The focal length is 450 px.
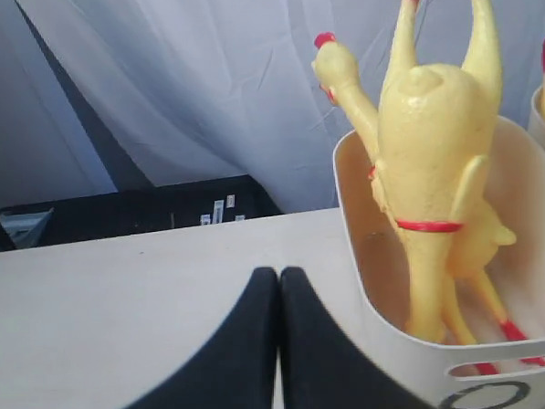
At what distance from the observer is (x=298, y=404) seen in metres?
0.064

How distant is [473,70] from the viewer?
33.4 cm

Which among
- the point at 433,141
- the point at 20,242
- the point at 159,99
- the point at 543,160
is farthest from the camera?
the point at 20,242

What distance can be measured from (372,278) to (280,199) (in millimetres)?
358

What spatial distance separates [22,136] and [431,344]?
96.6 cm

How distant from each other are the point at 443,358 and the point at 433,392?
58 mm

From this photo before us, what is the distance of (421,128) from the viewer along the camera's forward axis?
0.316 meters

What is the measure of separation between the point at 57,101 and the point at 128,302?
53.4cm

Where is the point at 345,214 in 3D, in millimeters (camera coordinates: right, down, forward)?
(64, 9, 392)

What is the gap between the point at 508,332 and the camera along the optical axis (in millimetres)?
421

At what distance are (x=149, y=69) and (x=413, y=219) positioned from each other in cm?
49.0

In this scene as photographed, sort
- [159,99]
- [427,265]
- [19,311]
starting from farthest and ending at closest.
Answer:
1. [159,99]
2. [19,311]
3. [427,265]

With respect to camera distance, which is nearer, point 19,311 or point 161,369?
point 161,369

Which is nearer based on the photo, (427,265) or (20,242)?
(427,265)

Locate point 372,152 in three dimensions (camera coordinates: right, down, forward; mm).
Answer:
(96, -50, 432)

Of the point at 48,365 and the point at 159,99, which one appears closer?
the point at 48,365

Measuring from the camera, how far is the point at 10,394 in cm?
46.3

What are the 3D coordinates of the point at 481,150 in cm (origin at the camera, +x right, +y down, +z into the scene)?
(15.1, -4.0, 32.5)

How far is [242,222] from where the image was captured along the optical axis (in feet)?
1.933

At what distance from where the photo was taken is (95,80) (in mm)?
734

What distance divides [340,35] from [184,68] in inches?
8.86

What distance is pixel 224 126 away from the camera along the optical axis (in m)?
0.718

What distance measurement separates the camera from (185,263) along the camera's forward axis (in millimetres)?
553
